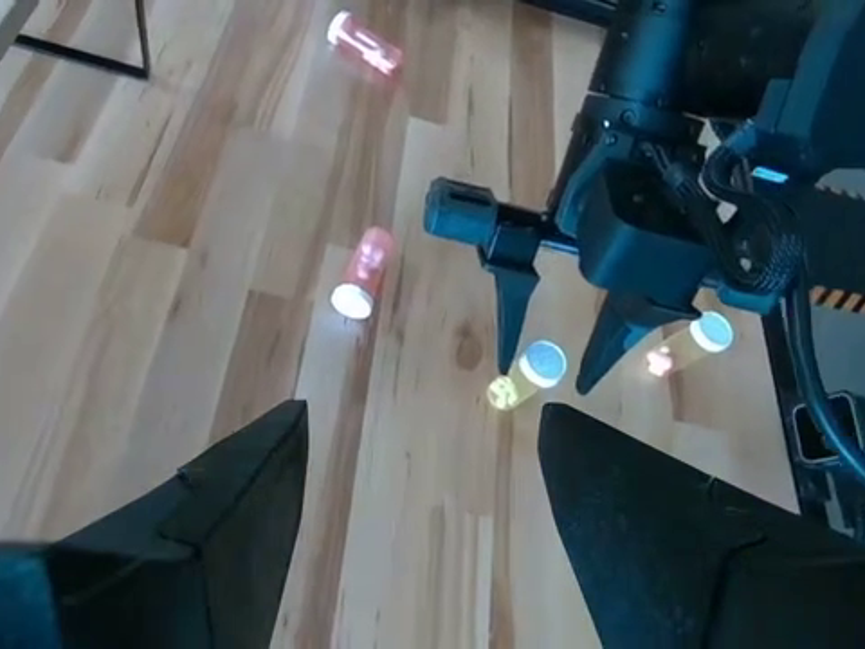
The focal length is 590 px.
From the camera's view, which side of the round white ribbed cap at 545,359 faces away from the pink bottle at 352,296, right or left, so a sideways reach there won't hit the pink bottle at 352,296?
right

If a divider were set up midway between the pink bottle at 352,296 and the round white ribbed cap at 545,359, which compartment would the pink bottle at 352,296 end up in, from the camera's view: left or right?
left

